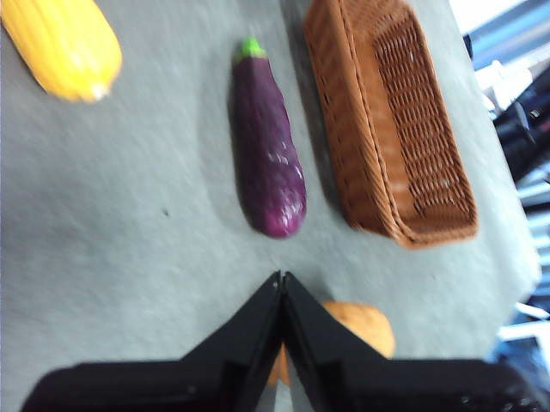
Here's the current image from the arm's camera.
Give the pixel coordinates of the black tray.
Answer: Not in view.
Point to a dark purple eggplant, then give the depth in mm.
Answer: (267, 150), 270 mm
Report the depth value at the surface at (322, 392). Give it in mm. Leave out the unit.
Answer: 70
